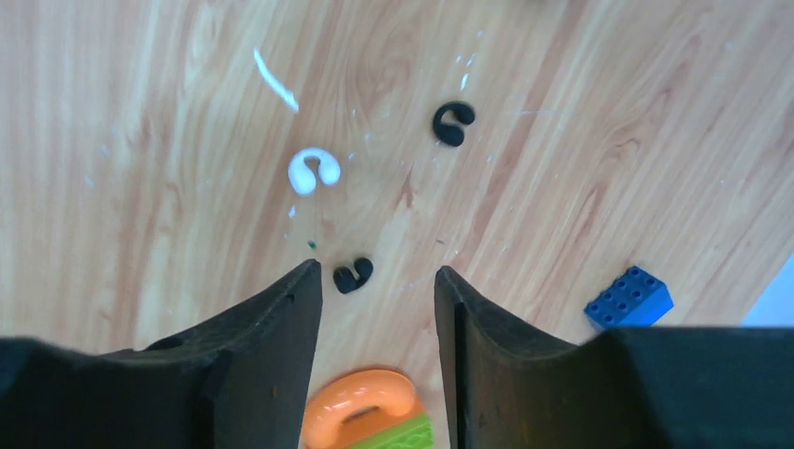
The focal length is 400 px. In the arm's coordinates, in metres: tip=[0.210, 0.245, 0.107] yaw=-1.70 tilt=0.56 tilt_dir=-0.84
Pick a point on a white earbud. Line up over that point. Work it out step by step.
White earbud: at (301, 177)
Spot straight below the gripper: (320, 185)
Offset right in the picture ≈ -0.010 m
Offset up in the picture ≈ 0.008 m
Picture right, in the arm's axes = (cos(yaw), sin(yaw)) = (cos(-1.70), sin(-1.70)) = (-0.129, -0.992)
Picture up, in the arm's axes = (-sin(yaw), cos(yaw)) = (0.992, -0.129)
Move = offset right * picture right + offset up * picture up = -0.010 * (-0.129, -0.992) + 0.008 * (0.992, -0.129) = (0.009, 0.009) m
Target = tip + move = (0.210, 0.245) + (0.009, 0.009) = (0.219, 0.254) m
Distance to move = sqrt(0.009^2 + 0.009^2) = 0.013 m
Lined up to begin with (within 0.02 m)? 0.013 < 0.02, so yes
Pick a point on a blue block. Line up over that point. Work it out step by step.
Blue block: at (635, 301)
Spot straight below the gripper: (320, 185)
Offset right in the picture ≈ 0.253 m
Offset up in the picture ≈ -0.134 m
Picture right, in the arm's axes = (cos(yaw), sin(yaw)) = (cos(-1.70), sin(-1.70)) = (-0.129, -0.992)
Picture up, in the arm's axes = (-sin(yaw), cos(yaw)) = (0.992, -0.129)
Move = offset right * picture right + offset up * picture up = 0.253 * (-0.129, -0.992) + (-0.134) * (0.992, -0.129) = (-0.166, -0.234) m
Target = tip + move = (0.210, 0.245) + (-0.166, -0.234) = (0.044, 0.011) m
Distance to move = sqrt((-0.166)^2 + (-0.234)^2) = 0.287 m
Lined up to begin with (within 0.02 m)? 0.287 >= 0.02, so no
